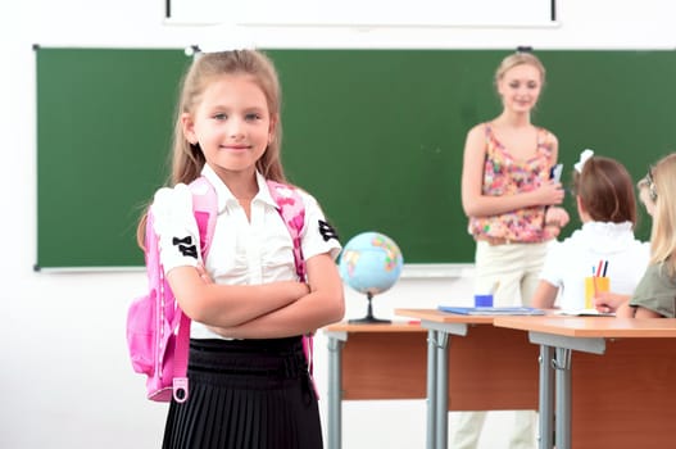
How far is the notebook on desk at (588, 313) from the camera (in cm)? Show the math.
Opposite edges: (554, 313), (614, 313)
True size ≈ 16.9 cm
Size in pixels = 614 - 554 = 60 px
Focal length ≈ 1160 px
Distance from the camera = focal length × true size / size in pixels = 1160 × 16.9 / 60 = 326.7 cm
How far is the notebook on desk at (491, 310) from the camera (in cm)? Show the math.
Opposite edges: (438, 310), (545, 312)
True size ≈ 32.6 cm
Size in pixels = √((545 - 438)² + (312 - 310)²) = 107 px
Distance from the camera = focal length × true size / size in pixels = 1160 × 32.6 / 107 = 353.4 cm
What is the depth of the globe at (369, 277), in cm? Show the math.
Opposite edges: (370, 231), (370, 323)
True size ≈ 32.5 cm
Size in pixels = 323 - 231 = 92 px
Distance from the camera = focal length × true size / size in pixels = 1160 × 32.5 / 92 = 409.8 cm
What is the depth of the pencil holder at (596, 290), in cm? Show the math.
Opposite edges: (595, 276), (595, 309)
True size ≈ 10.5 cm
Size in pixels = 309 - 276 = 33 px
Distance from the camera = focal length × true size / size in pixels = 1160 × 10.5 / 33 = 369.1 cm
